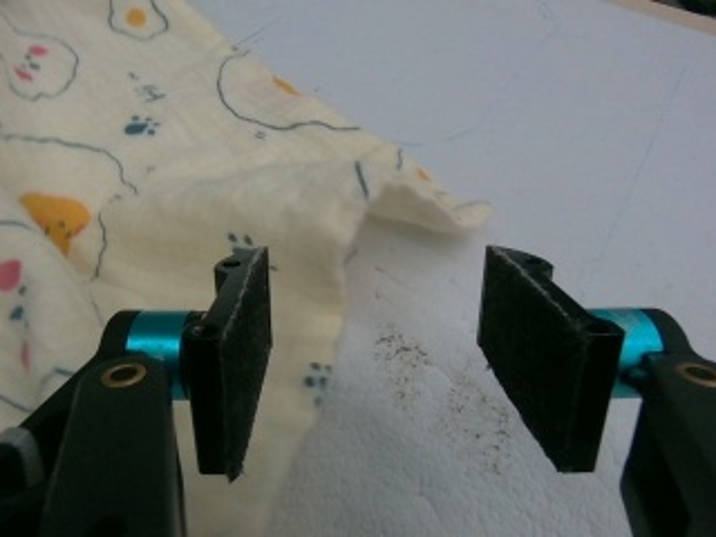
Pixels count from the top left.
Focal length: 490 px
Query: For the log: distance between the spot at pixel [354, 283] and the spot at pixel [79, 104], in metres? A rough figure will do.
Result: Around 0.15 m, point to point.
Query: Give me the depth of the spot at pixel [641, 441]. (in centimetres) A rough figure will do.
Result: Looks like 7 cm.
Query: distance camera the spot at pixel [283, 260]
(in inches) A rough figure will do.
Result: Around 6 in.
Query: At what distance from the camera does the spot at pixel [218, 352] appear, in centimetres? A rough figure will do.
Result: Roughly 7 cm from the viewpoint.
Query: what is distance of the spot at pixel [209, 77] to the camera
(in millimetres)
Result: The spot at pixel [209, 77] sits about 226 mm away.
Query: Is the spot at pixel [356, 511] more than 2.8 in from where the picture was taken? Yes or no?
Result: yes
